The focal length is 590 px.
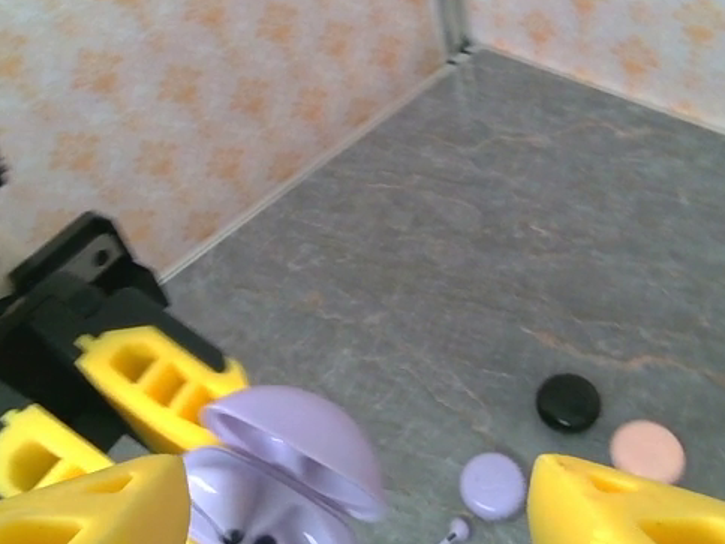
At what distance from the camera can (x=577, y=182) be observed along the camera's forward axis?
628 mm

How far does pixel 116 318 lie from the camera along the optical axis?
161 mm

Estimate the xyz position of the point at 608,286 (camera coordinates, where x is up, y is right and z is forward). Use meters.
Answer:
(-0.014, 0.226, 0.538)

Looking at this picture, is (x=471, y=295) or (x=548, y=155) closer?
(x=471, y=295)

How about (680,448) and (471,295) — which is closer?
(680,448)

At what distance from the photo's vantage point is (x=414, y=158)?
0.73 m

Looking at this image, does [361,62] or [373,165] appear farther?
[361,62]

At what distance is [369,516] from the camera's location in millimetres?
136

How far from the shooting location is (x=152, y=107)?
0.68 m

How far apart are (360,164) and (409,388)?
1.082ft

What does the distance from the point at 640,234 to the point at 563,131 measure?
0.18m

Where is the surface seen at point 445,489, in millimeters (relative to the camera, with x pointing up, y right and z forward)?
(-171, 66, 466)

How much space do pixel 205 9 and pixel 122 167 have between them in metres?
0.21

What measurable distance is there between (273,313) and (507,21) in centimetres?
52.1

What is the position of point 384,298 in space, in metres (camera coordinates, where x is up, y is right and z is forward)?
(-0.027, 0.022, 0.601)

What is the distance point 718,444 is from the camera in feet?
1.42

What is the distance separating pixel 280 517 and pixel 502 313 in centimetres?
44.3

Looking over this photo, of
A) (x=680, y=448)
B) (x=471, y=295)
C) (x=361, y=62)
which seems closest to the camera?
(x=680, y=448)

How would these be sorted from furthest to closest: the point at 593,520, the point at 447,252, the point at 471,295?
the point at 447,252, the point at 471,295, the point at 593,520

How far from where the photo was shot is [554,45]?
29.91 inches

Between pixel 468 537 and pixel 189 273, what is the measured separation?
0.44m

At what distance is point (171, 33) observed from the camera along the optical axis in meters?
0.65

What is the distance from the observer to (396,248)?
2.106 ft
